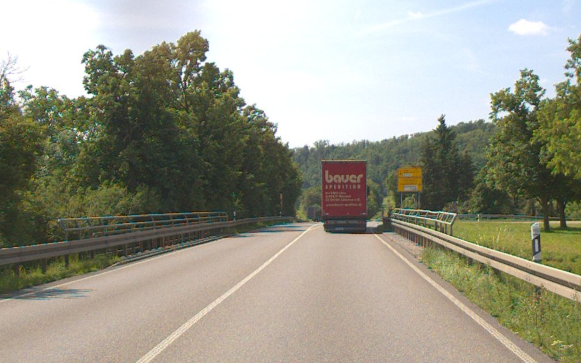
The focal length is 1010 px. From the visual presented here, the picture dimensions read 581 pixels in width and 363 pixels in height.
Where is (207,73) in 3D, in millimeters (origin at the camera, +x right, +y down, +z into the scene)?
(-5549, -6879, 67849)

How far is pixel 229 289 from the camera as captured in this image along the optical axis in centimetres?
1913

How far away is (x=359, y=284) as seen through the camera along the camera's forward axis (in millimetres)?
20182

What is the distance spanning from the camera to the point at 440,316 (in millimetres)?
14141

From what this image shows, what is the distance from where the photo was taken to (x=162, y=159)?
57858 millimetres

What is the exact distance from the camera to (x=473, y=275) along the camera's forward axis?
19815mm

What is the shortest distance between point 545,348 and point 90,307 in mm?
7890

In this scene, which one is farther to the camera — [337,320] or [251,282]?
[251,282]

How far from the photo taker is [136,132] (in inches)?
2334

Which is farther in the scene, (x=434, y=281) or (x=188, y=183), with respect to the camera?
(x=188, y=183)

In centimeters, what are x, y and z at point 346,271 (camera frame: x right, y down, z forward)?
(137, 208, 2449)

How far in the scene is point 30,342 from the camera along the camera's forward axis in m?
11.8

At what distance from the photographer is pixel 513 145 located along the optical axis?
7721 cm

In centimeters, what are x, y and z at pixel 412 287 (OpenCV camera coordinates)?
(232, 193, 1908)

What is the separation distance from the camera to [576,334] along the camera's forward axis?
10585 mm

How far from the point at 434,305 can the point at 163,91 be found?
44857mm

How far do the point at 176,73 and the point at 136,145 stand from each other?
4.97 metres

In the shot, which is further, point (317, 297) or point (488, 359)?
point (317, 297)

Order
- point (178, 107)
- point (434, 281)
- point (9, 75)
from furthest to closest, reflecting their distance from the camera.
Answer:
point (178, 107) > point (9, 75) > point (434, 281)

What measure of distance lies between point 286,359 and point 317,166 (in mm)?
46347

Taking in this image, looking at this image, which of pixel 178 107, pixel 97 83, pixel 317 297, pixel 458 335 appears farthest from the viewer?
pixel 178 107

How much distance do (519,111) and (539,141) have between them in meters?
3.16

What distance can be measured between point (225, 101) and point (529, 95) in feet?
76.7
